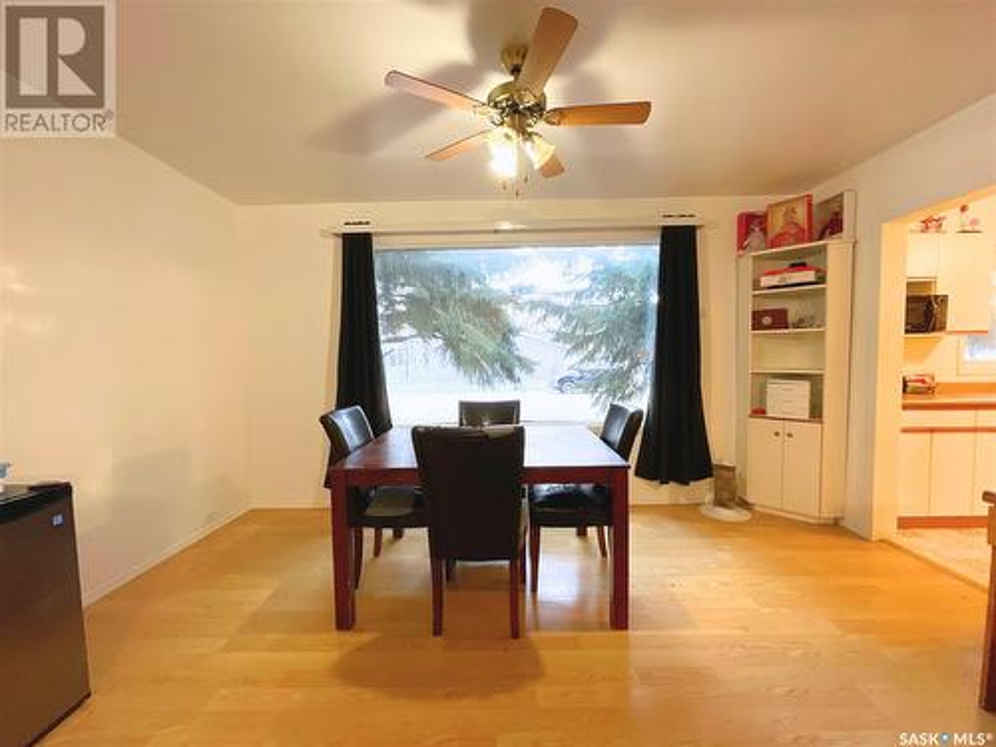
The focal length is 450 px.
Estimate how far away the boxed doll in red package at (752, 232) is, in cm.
337.5
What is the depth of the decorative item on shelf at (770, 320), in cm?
326.2
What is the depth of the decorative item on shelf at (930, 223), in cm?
303.9
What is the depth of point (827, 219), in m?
3.16
